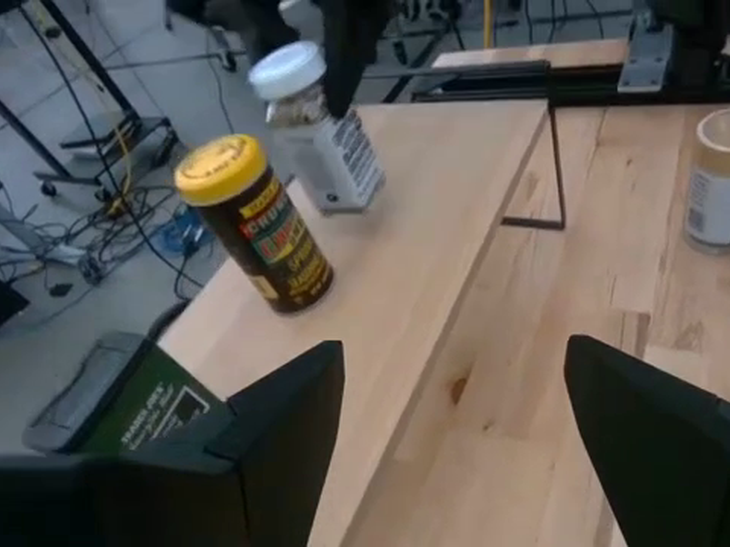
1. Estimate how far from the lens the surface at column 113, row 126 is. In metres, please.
2.655 metres
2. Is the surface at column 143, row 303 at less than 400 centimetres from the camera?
yes
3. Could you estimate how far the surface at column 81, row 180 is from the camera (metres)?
2.565 metres
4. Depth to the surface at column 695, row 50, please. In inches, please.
21.1 inches
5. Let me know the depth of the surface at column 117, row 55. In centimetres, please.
406.5 centimetres
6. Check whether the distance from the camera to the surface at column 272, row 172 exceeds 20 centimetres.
yes
